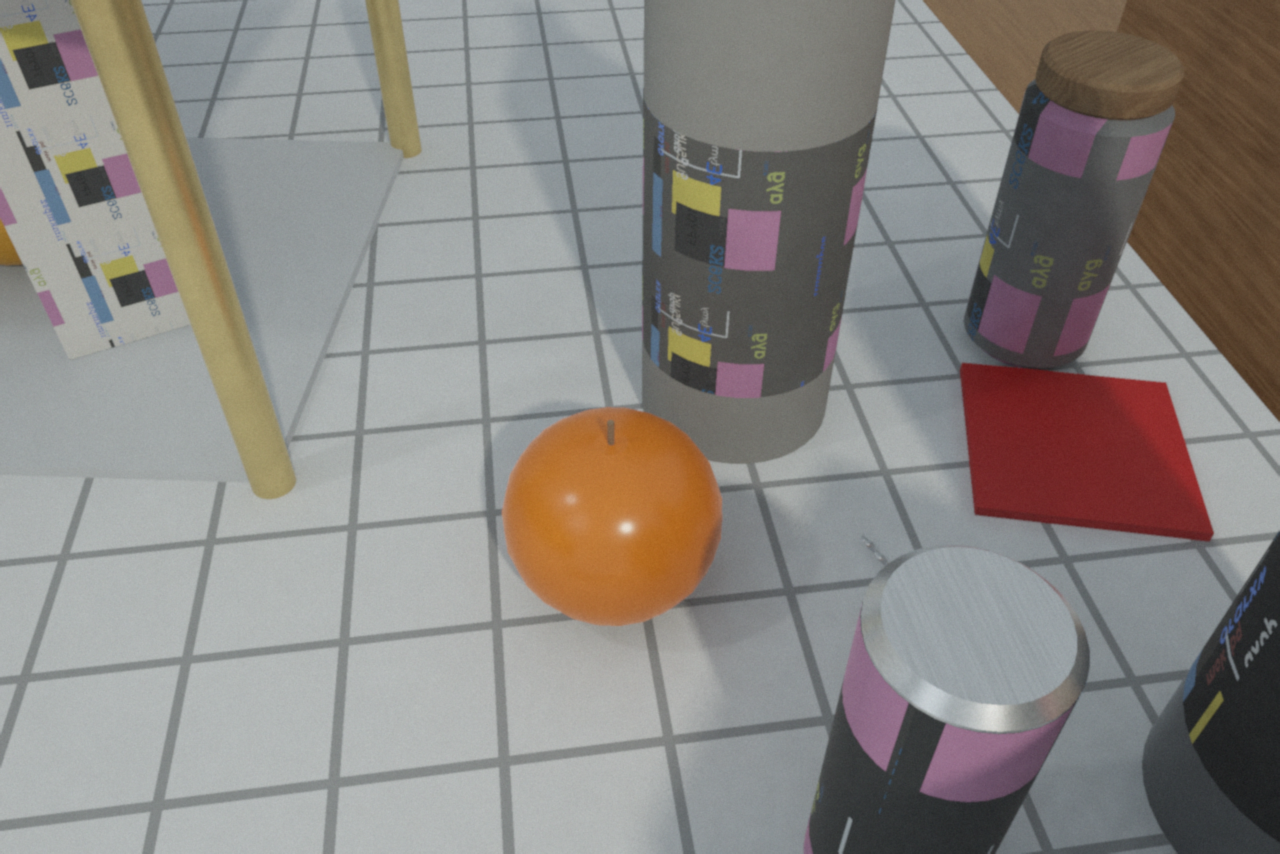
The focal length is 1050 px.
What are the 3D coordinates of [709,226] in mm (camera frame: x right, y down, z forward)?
(26, -74, 389)

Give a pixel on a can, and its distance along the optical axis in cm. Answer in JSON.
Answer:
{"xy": [946, 705], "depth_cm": 23.2}

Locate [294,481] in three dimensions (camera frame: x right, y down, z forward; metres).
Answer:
(-0.151, 0.024, 0.460)

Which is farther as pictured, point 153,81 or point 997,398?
point 997,398

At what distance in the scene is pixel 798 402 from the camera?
1.490 ft

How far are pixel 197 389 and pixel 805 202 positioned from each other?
30.0cm

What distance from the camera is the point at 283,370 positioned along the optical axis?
50.7 centimetres

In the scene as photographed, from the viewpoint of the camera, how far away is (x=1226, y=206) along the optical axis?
0.989 meters

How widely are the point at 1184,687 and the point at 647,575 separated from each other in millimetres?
179

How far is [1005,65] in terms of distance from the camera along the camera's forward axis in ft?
7.790

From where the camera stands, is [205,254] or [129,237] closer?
[205,254]

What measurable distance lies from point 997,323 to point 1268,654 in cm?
24.4

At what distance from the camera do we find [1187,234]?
1.050m

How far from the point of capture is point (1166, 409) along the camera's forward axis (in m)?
0.490

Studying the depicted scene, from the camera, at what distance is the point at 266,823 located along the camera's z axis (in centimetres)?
34.9

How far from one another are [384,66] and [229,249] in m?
0.145

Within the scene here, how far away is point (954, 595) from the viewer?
252 millimetres

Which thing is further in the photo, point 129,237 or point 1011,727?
point 129,237

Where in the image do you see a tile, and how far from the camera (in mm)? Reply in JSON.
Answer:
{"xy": [1079, 452], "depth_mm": 469}
